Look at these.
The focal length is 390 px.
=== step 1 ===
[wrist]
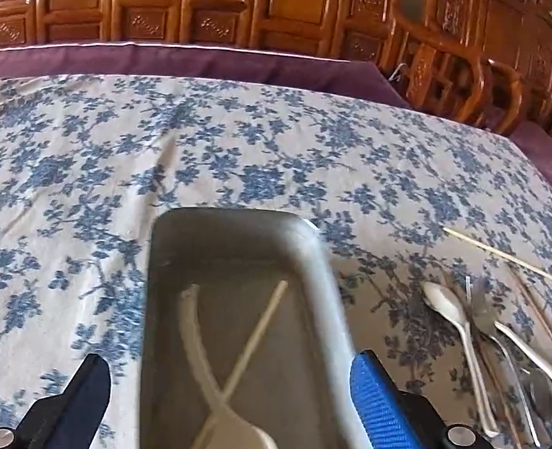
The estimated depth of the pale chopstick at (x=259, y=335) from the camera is 27.1 centimeters.
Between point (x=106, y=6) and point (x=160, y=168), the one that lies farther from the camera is point (x=106, y=6).
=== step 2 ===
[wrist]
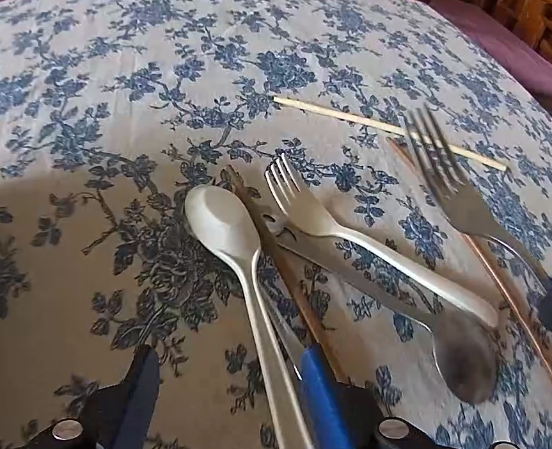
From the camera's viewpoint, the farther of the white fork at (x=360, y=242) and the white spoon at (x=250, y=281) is the white fork.
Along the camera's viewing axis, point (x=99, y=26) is 32.8 centimeters out.
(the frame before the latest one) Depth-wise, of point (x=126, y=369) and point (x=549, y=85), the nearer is point (x=126, y=369).
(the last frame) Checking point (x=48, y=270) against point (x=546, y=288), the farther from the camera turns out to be point (x=48, y=270).
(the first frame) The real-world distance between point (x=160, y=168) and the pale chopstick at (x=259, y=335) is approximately 21.7 centimeters.
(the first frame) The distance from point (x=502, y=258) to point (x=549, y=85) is 142.8 centimeters.
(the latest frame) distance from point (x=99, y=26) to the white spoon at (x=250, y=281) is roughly 31.7 centimeters
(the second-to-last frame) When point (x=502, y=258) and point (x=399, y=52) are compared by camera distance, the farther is point (x=399, y=52).
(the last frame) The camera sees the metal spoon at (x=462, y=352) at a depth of 17.4 centimeters.
